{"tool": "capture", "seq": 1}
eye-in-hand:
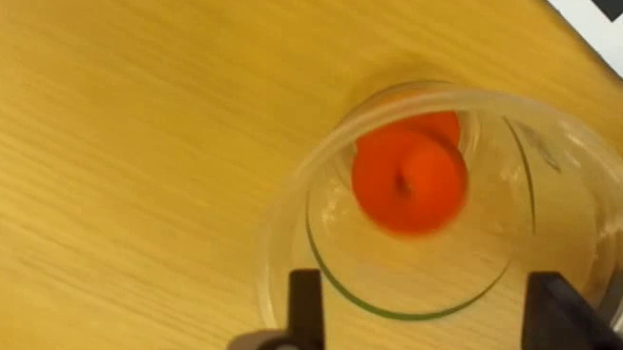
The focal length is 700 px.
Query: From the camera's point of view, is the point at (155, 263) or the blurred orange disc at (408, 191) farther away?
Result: The farther one is the point at (155, 263).
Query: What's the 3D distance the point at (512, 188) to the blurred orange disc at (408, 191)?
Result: My estimate is 2.3 in.
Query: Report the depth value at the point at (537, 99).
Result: 10.4 in, roughly.
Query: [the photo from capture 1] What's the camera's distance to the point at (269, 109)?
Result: Roughly 10.5 in from the viewpoint.
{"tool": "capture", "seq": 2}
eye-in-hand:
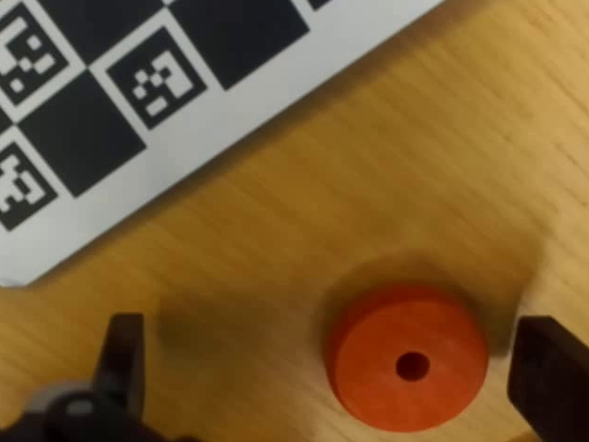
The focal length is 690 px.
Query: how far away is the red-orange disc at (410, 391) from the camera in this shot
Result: Close to 6.6 in.
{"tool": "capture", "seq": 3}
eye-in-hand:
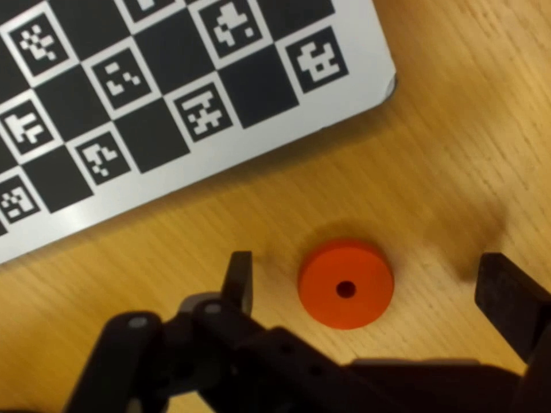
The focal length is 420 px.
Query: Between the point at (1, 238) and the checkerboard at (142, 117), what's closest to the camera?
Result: the checkerboard at (142, 117)
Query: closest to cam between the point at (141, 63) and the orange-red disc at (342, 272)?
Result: The closer one is the point at (141, 63).
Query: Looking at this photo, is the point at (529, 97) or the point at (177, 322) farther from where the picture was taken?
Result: The point at (529, 97) is the farther one.
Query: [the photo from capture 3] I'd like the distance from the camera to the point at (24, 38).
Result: Its depth is about 5.4 in.
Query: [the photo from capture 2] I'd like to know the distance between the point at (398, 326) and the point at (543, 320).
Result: They're about 1.2 in apart.
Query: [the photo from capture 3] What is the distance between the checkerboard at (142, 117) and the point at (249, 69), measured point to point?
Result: Just about 1.6 in.
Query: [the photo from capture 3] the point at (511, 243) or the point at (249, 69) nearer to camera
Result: The point at (249, 69) is closest.
